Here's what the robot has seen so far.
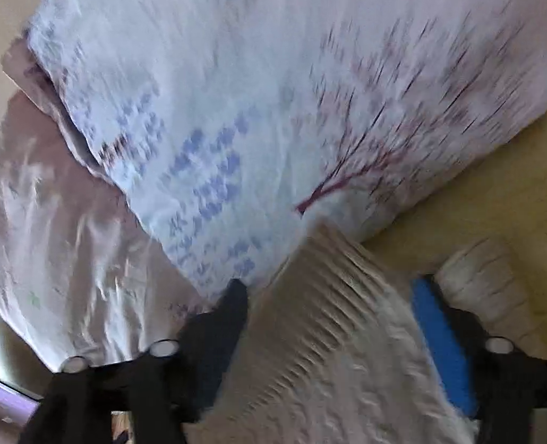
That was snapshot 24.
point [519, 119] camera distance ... 4.7 inches
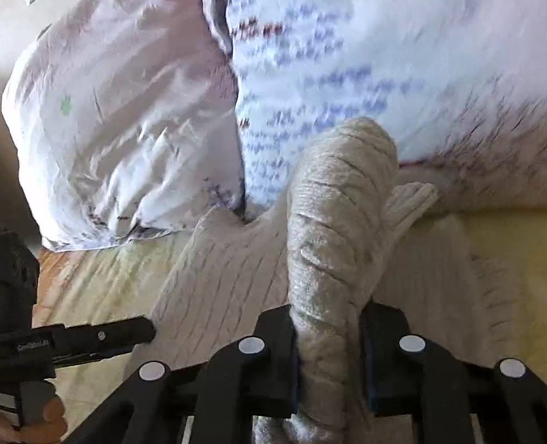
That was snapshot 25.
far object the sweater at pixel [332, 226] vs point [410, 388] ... The sweater at pixel [332, 226]
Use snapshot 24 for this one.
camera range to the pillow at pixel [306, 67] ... 5.1 inches
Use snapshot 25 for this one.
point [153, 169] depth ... 13.3 inches
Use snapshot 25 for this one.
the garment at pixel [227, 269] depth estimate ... 9.0 inches
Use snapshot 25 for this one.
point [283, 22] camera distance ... 8.6 inches
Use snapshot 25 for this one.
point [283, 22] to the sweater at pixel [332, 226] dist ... 7.7 inches
